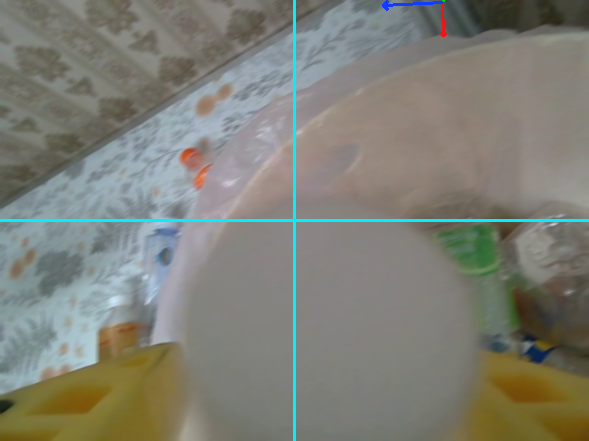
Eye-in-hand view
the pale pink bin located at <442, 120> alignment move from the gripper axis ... right by 6.9 cm / up by 4.2 cm
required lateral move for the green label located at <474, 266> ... right
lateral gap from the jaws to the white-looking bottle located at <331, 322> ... right by 0.6 cm
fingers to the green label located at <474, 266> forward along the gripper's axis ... 13.7 cm
